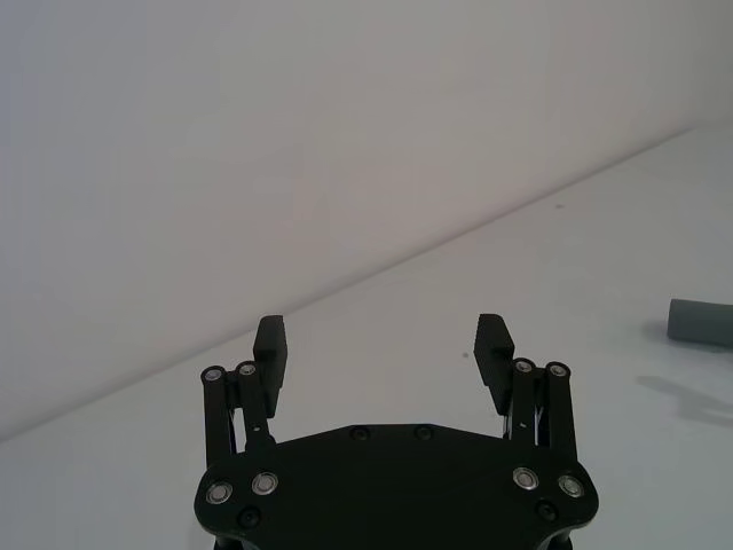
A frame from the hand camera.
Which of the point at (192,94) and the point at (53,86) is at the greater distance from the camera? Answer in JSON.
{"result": "point at (192,94)"}

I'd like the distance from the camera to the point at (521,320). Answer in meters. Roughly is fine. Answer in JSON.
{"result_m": 0.41}

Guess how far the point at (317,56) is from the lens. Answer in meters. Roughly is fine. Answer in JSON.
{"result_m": 0.41}

